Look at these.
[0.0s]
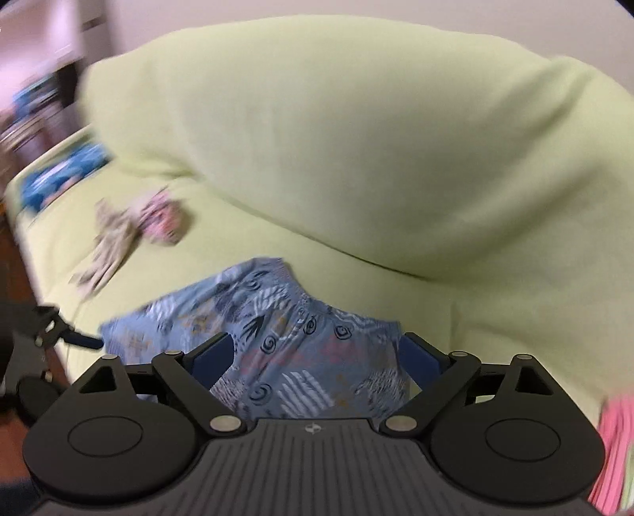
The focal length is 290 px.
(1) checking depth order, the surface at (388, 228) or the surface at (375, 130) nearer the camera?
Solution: the surface at (375, 130)
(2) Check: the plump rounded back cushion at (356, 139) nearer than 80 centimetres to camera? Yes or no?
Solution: yes
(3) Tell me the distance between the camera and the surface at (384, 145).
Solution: 41.7 centimetres
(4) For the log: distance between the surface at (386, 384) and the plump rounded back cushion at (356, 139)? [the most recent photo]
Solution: 39.5 centimetres
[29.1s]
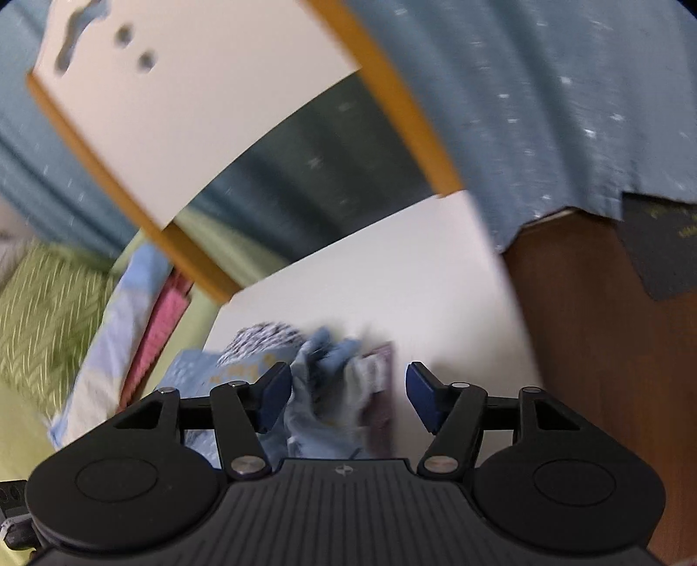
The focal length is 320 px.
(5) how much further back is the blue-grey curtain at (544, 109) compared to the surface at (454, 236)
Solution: 19.3 centimetres
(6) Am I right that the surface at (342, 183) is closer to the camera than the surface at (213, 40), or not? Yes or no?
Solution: no
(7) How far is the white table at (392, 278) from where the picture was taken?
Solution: 28.0 centimetres
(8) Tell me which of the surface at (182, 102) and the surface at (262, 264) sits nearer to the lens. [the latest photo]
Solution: the surface at (182, 102)
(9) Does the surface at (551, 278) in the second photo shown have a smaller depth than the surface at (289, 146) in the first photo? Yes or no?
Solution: no
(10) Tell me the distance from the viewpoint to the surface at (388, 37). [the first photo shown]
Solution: 31.2 centimetres
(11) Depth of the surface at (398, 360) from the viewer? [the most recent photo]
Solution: 22.4 centimetres
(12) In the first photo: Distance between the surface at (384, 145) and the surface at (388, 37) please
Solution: 17.3 centimetres
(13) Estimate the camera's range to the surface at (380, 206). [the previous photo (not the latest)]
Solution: 50.2 centimetres
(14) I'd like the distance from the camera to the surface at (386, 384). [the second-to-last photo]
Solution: 44.0 centimetres
